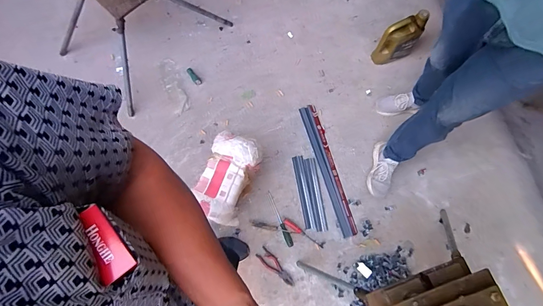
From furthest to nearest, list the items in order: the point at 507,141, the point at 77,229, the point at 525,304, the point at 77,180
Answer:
the point at 507,141
the point at 525,304
the point at 77,180
the point at 77,229

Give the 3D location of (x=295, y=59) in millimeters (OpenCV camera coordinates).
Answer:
(120, -471, 1620)

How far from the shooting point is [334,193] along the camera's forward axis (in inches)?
57.12

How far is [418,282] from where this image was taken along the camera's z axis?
1.013 metres

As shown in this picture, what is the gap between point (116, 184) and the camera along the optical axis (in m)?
0.302

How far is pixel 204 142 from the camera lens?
152.4 centimetres

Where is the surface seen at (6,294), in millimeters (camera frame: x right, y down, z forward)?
(-132, 70, 161)

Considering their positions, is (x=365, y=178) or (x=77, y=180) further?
(x=365, y=178)

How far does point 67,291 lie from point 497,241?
1622 mm

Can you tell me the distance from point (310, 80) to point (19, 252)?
151.5 cm

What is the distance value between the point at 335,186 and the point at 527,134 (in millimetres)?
972

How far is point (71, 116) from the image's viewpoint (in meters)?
0.251

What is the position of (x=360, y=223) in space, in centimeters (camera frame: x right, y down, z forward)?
(39.1, 31.1, 141.9)

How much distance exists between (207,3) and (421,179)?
1.371 m

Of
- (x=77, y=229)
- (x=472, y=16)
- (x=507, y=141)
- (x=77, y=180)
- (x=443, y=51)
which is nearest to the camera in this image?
(x=77, y=229)

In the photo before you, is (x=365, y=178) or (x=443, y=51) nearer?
(x=443, y=51)

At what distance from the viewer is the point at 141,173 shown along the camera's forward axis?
34.6 centimetres

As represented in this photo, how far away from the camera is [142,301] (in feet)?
0.823

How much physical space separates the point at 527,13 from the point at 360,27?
41.64 inches

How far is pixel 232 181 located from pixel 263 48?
75.3cm

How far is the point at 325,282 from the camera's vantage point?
52.88 inches

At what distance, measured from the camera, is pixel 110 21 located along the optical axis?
1.561m

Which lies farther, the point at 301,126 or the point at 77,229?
the point at 301,126
